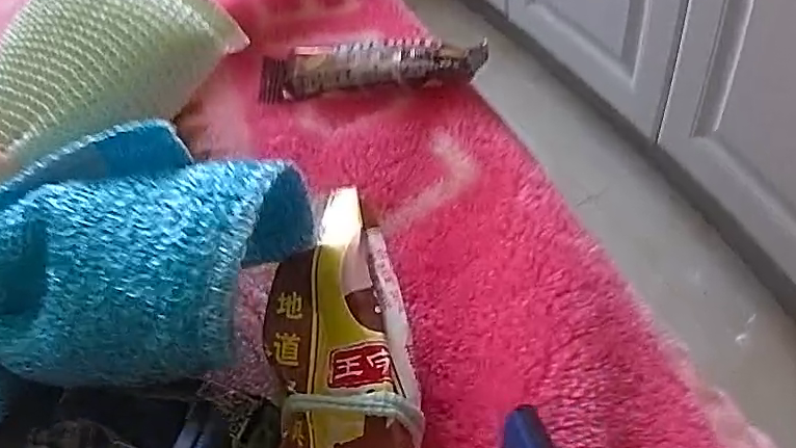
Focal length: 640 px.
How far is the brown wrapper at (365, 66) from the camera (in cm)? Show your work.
Actual span ≈ 8.5 cm
Endpoints: (261, 78), (487, 52)
Span in the image = √((487 − 261)² + (78 − 52)²) = 227 px
Distance from the camera = focal length × actual span / span in the image = 640 × 8.5 / 227 = 24.0 cm
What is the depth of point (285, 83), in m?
0.229
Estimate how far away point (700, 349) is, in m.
0.746
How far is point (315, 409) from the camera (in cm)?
12.3
